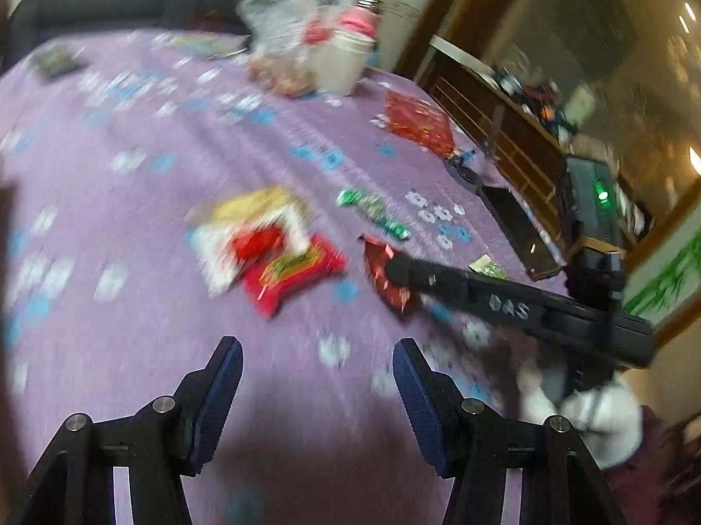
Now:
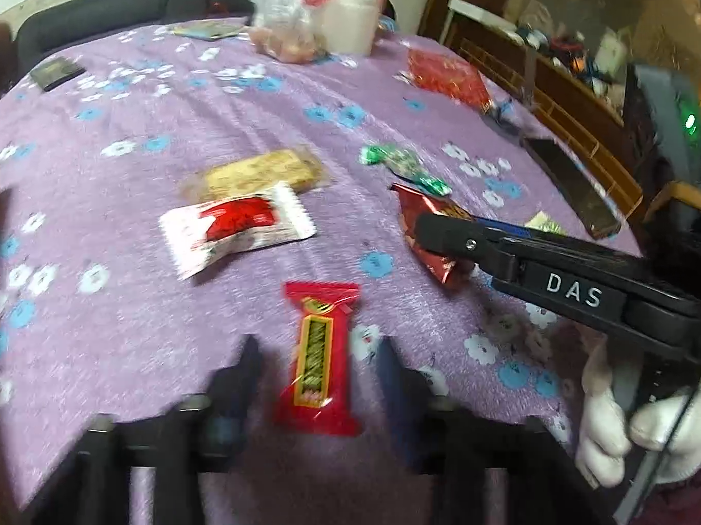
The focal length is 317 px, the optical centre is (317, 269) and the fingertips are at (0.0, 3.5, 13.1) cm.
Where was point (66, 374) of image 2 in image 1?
[85, 367]
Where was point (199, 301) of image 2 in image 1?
[206, 311]
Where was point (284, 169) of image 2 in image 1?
[276, 204]
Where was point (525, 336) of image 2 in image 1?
[460, 356]
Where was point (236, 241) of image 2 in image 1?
[239, 263]
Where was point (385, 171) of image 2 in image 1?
[357, 212]
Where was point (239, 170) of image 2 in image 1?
[240, 202]
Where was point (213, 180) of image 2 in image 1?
[217, 207]
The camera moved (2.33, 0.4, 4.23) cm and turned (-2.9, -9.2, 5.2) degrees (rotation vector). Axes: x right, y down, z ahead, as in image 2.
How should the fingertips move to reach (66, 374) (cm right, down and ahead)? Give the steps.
Same point in image 1: (85, 367)
Lens distortion: too large to triangulate
Depth by eye ≈ 11.2 cm
Right of the camera ≈ -12.2 cm
Down from the camera ≈ 5.1 cm
From the fingertips = (right, down, depth) − fingertips = (-12.2, 5.1, 11.2) − (0.0, 3.5, 13.1) = (-12.2, 1.6, -1.9) cm
Between the fingers? no
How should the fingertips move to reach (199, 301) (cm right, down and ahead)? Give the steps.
Same point in image 1: (206, 311)
Lens distortion: small
Without the rotation = (206, 311) rotated by (2.9, 9.2, -5.2) degrees = (264, 301)
Disparity in x = 264 − 199 = 65 px
Pixels from centre = 264 − 317 = -53 px
Depth = (focal length × move right − pixels from centre × move ahead) ÷ disparity = (317 × 2.33 − (-53) × 4.23) ÷ 65 = (738.61 − (-224.19)) ÷ 65 = 962.8 ÷ 65 = 14.8 cm
Right of the camera ≈ -5.8 cm
Down from the camera ≈ 1.6 cm
From the fingertips = (right, down, depth) − fingertips = (-5.8, 1.6, 14.8) − (0.0, 3.5, 13.1) = (-5.8, -1.9, 1.7) cm
Between the fingers? no
